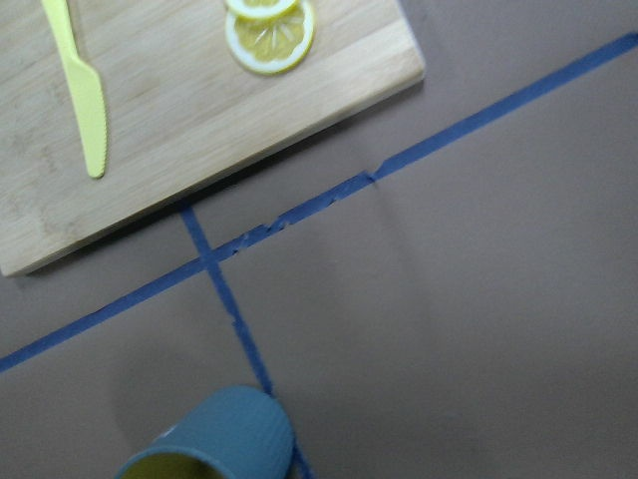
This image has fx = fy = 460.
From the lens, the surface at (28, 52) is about 32.6 cm away.
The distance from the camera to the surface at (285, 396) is 32.3 cm.
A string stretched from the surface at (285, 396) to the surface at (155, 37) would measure 26.2 cm.
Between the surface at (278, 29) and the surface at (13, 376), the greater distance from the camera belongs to the surface at (13, 376).
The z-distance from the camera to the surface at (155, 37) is 31.1 cm.
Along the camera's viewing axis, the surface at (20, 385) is 35.7 cm out.
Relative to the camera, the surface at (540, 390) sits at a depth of 29.6 cm.
